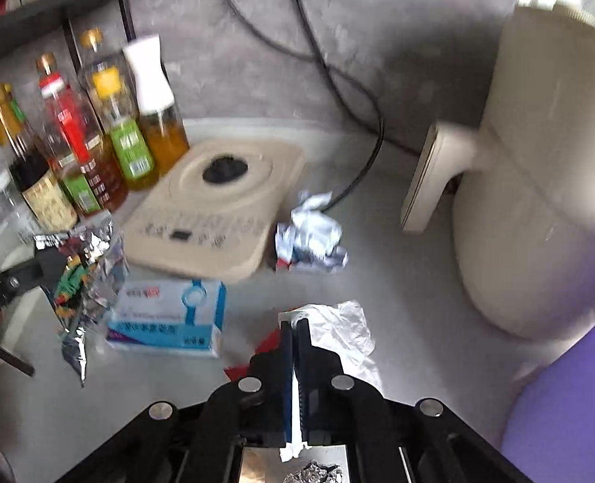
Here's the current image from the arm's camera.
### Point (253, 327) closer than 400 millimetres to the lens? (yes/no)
yes

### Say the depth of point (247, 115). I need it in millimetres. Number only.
380

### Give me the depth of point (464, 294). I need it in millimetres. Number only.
238

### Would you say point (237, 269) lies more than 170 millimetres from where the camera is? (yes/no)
yes

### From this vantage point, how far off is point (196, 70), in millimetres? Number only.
337

